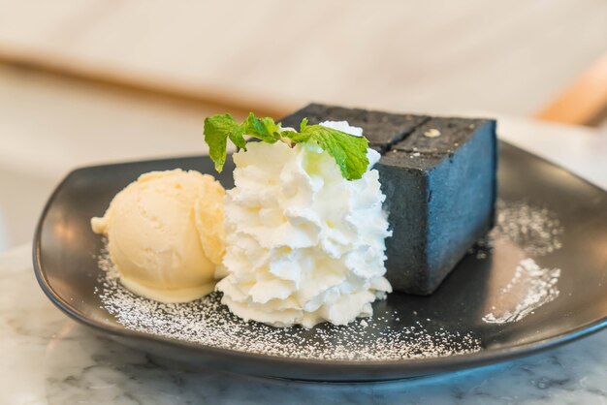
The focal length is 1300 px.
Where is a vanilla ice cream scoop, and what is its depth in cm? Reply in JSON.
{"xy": [166, 234], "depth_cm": 53.3}
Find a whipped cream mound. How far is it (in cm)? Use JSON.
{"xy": [303, 236], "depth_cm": 50.1}
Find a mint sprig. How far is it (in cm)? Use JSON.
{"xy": [272, 134], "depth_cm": 50.4}
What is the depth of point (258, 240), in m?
0.506
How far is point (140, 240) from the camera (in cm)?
53.4
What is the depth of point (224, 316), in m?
0.516
